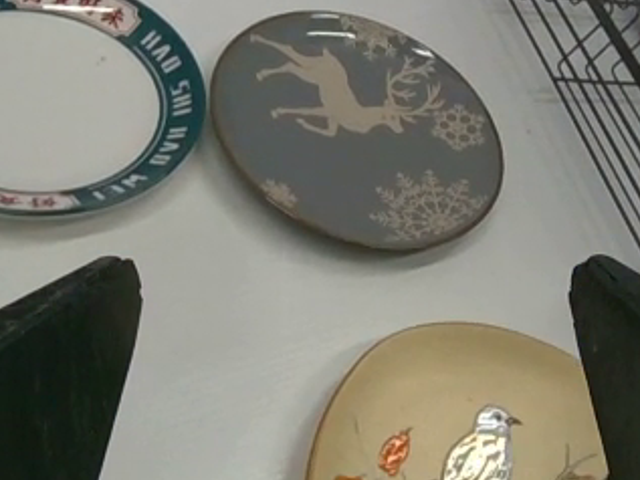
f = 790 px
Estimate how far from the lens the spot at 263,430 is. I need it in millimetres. Looks like 422 mm.
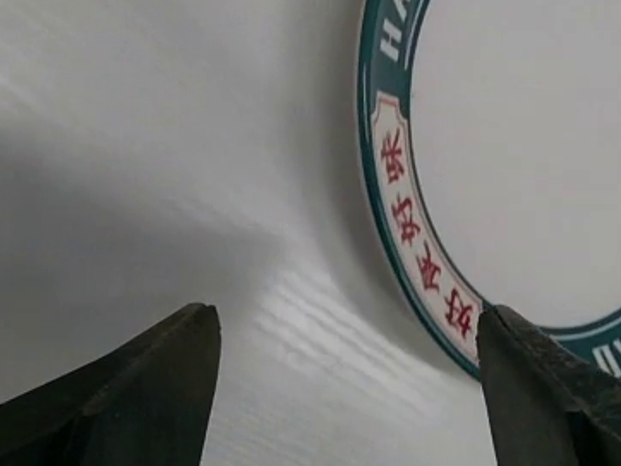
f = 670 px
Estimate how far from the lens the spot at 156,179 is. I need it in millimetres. Looks like 170 mm.
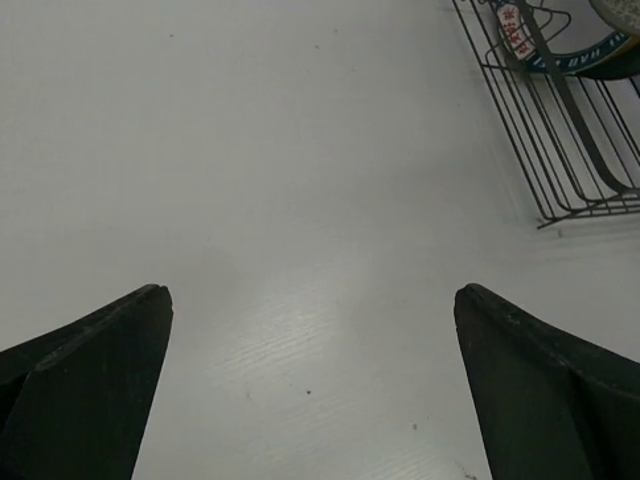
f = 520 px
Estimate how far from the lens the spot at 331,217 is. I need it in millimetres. Looks like 438 mm.
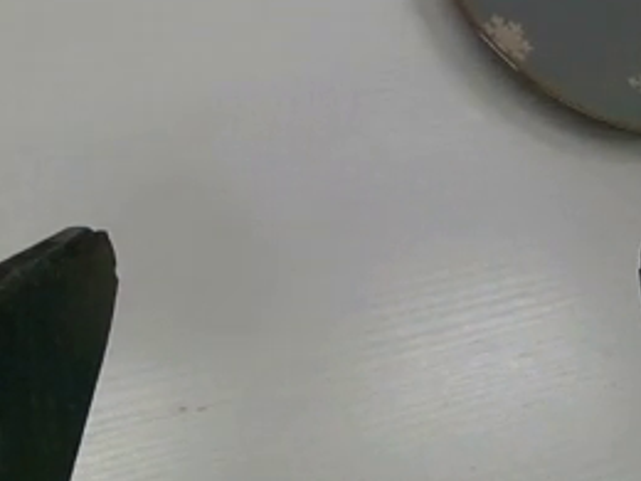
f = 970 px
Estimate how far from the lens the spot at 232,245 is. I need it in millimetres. Looks like 387 mm.
